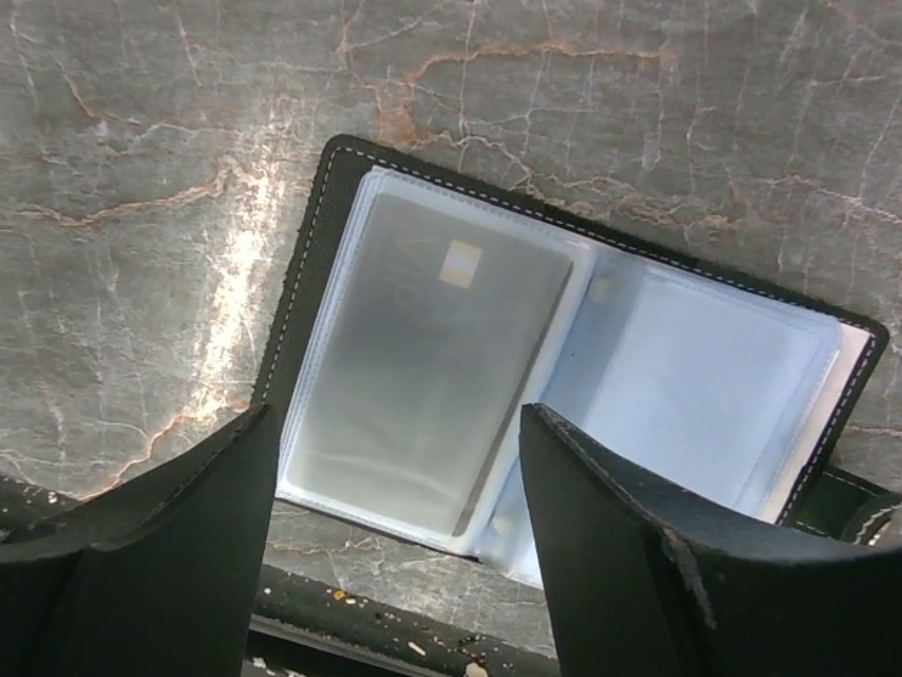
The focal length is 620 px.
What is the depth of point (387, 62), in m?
0.155
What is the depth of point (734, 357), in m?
0.161
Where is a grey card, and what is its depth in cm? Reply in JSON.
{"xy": [430, 352], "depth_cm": 16.6}
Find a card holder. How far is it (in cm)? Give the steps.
Pixel: (581, 344)
Opposite edges: (312, 324), (798, 487)
Apparent size = sqrt((798 - 312)**2 + (487 - 324)**2) = 513 px
Physical size ~ 14.1 cm
Distance = focal length * physical size / apparent size = 620 * 14.1 / 513 = 17.0 cm
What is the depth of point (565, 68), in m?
0.154
